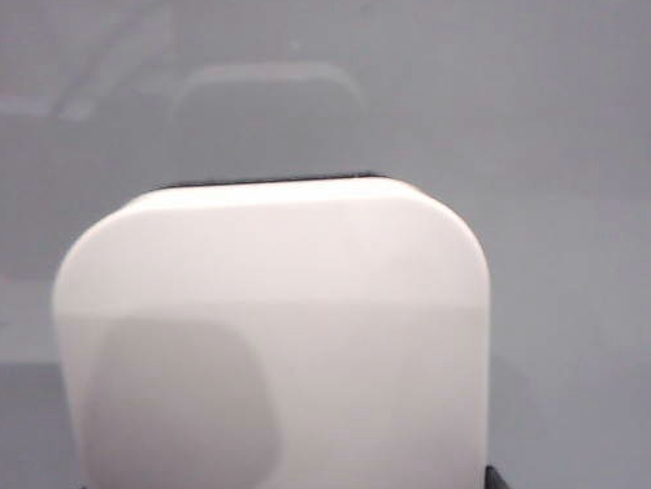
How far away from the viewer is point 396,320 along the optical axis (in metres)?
0.078

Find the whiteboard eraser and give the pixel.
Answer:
[273,381]

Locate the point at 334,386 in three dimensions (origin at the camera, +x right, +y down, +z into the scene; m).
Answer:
(0.001, 0.020, 0.081)

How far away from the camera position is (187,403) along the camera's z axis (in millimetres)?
80

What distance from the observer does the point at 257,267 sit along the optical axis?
0.076 metres

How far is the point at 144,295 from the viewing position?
76 mm

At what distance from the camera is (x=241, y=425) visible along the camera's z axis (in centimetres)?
8.2

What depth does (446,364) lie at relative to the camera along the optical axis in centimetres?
8.0

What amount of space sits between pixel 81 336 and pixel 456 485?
0.057m

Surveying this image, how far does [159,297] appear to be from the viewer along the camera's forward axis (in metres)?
0.076

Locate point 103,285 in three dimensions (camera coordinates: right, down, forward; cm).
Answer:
(-2.7, 0.5, 7.5)

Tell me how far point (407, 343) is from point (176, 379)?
3.1cm

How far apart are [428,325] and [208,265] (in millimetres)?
30

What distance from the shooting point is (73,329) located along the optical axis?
0.075 m

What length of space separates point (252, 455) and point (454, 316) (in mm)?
34
